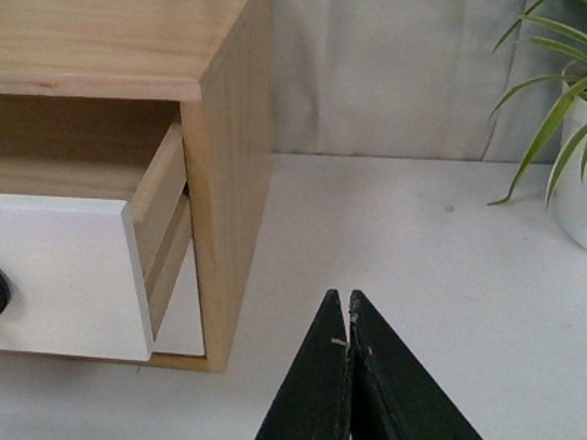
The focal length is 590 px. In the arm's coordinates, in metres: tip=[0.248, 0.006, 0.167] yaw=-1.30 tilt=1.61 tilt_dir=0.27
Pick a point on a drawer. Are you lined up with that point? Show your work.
Drawer: at (58, 268)
Going straight down, the gripper lands: below the picture
Offset right in the picture ~ -0.095 m
Offset up in the picture ~ 0.105 m
Picture right, in the arm's axes = (cos(yaw), sin(yaw)) = (cos(-1.30), sin(-1.30)) = (0.267, -0.964)
Picture up, in the arm's axes = (-sin(yaw), cos(yaw)) = (0.964, 0.267)
Move = offset right * picture right + offset up * picture up = -0.095 * (0.267, -0.964) + 0.105 * (0.964, 0.267) = (0.076, 0.120) m
New position = tip + move = (0.248, 0.006) + (0.076, 0.120) = (0.324, 0.126) m
Length of the move = sqrt(0.076**2 + 0.120**2) = 0.142 m
Lined up (within 0.02 m)? 0.142 >= 0.02, so no
